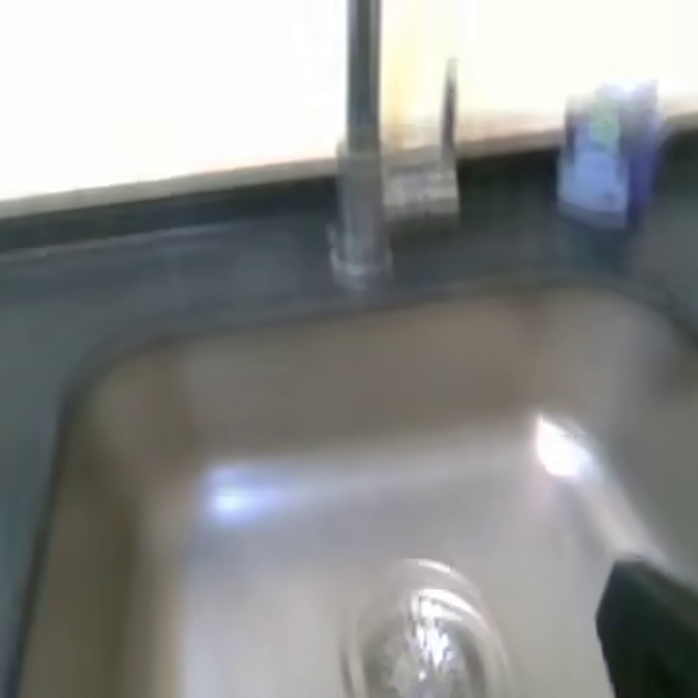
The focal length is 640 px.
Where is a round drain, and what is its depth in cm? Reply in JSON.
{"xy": [421, 650], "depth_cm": 44.5}
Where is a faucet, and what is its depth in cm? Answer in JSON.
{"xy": [396, 181], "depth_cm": 47.7}
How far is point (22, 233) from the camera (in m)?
0.542
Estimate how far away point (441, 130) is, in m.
0.500
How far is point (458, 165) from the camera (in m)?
0.569
